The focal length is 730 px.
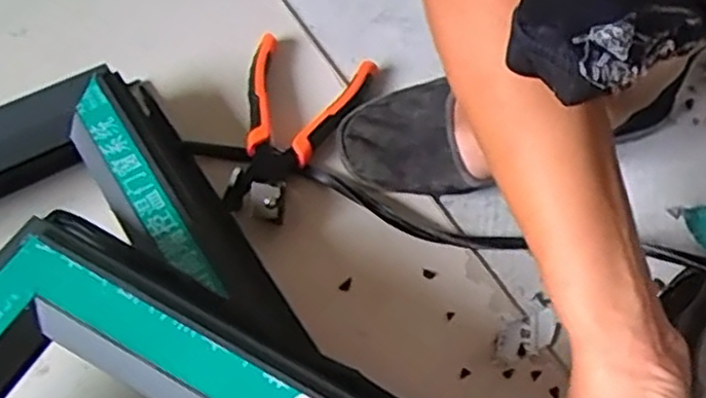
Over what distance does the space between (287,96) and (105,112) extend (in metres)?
0.146

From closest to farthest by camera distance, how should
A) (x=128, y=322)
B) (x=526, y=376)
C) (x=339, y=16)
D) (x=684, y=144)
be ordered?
(x=128, y=322)
(x=526, y=376)
(x=684, y=144)
(x=339, y=16)

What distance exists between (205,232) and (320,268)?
0.090m

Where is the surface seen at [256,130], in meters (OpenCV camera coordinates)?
(-0.068, -0.049, 0.517)

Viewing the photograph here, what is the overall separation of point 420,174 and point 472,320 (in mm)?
102

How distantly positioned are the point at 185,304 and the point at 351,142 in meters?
0.213

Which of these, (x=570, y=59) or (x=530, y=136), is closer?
(x=570, y=59)

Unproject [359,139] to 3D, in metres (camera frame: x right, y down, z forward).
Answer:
(0.004, -0.042, 0.512)

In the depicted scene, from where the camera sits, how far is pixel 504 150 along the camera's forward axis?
347 millimetres

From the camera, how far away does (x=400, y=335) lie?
18.53 inches

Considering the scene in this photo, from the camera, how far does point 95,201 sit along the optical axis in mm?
499

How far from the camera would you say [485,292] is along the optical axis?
1.602 feet

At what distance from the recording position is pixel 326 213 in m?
0.511

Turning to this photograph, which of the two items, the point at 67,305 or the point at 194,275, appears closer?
the point at 67,305

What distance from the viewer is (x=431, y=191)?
0.505 meters

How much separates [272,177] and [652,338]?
259 millimetres

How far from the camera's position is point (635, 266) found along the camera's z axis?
0.350 m

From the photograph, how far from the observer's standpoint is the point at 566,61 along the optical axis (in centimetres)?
28.3

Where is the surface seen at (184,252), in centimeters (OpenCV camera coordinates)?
(-9.5, 3.0, 41.8)

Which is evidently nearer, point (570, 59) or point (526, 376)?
point (570, 59)

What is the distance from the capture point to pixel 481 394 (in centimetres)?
45.2

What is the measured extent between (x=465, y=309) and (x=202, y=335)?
212 millimetres

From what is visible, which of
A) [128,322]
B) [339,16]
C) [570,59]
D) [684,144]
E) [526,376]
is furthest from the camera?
[339,16]
